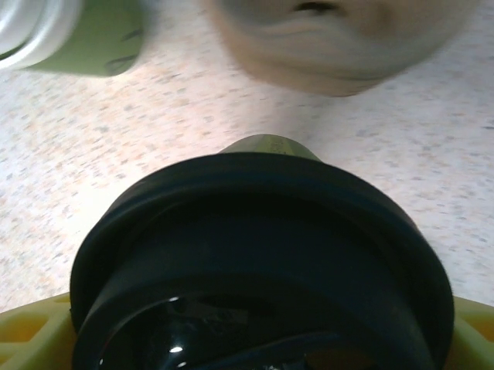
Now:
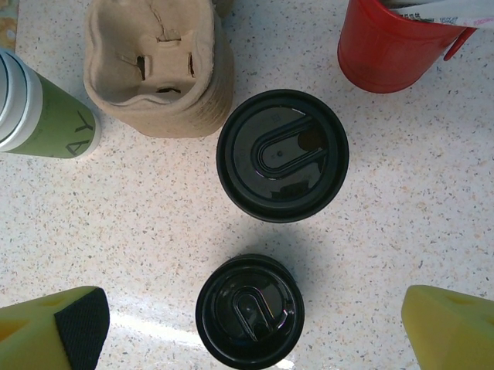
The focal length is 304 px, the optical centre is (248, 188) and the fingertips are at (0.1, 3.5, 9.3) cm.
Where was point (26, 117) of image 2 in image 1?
[58, 18]
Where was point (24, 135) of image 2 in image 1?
[51, 46]
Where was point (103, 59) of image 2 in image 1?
out of view
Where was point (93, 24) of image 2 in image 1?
out of view
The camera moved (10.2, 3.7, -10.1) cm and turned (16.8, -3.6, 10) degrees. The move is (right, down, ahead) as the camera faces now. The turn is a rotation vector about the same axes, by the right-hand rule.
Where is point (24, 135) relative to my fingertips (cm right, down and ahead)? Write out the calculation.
Same point in image 1: (51, 46)
Lens distortion: small
Without the rotation = (51, 46) rotated by (-16.8, 3.6, -10) degrees = (78, 177)
Parallax in x = 78 - 24 = 54 px
Pixels from centre = 78 - 248 = -170 px
Depth = (focal length × move right - pixels from centre × move ahead) / parallax = (304 × 10.2 - (-170) × (-10.1)) / 54 = (3100.8 - 1717) / 54 = 1383.8 / 54 = 25.6 cm
Right of the camera ≈ -19.2 cm
Down from the camera ≈ -4.5 cm
From the fingertips = (right, down, depth) - fingertips = (-19.2, -4.5, 25.6) - (0.1, 3.5, 9.3) = (-19.3, -8.0, 16.3) cm
Between the fingers? no
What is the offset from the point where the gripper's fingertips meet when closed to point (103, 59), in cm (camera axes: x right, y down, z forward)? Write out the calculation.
Same point in image 1: out of view, so can't triangulate
Estimated depth ≈ 23.2 cm
Right of the camera ≈ -11.2 cm
Down from the camera ≈ -10.0 cm
From the fingertips = (right, down, depth) - fingertips = (-11.2, -10.0, 23.2) - (0.1, 3.5, 9.3) = (-11.3, -13.5, 13.9) cm
Between the fingers? no
